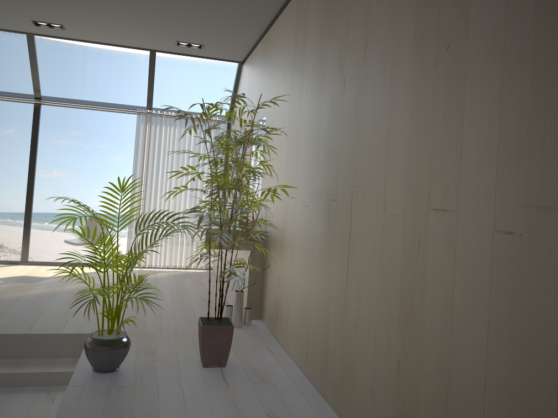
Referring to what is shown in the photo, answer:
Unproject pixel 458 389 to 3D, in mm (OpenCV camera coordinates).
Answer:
(578, 580, 1610)

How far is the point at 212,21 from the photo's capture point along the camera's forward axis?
185 inches

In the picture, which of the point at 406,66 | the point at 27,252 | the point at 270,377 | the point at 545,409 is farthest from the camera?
the point at 27,252

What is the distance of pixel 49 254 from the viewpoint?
616 inches

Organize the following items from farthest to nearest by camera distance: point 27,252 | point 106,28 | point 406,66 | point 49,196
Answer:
1. point 49,196
2. point 27,252
3. point 106,28
4. point 406,66

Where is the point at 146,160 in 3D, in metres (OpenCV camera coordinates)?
(-1.74, -0.64, 6.44)

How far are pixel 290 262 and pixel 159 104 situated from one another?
46.1ft

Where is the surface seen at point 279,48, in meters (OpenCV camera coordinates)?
(0.00, -1.43, 4.28)

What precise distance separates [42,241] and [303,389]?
1479 cm

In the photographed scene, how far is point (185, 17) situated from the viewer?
15.3 feet

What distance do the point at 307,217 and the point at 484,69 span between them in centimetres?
181

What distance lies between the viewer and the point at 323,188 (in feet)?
9.71

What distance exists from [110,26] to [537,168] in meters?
4.84

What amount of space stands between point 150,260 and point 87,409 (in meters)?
4.17

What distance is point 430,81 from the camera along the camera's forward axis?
1848 mm

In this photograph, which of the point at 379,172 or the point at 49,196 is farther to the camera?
the point at 49,196

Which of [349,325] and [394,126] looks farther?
[349,325]

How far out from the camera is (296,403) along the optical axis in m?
2.66

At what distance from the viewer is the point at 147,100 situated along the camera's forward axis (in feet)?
20.9

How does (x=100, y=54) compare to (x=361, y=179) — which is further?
(x=100, y=54)

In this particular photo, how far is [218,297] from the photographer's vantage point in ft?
16.8

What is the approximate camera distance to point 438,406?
171cm

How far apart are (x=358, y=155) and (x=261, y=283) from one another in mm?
2130
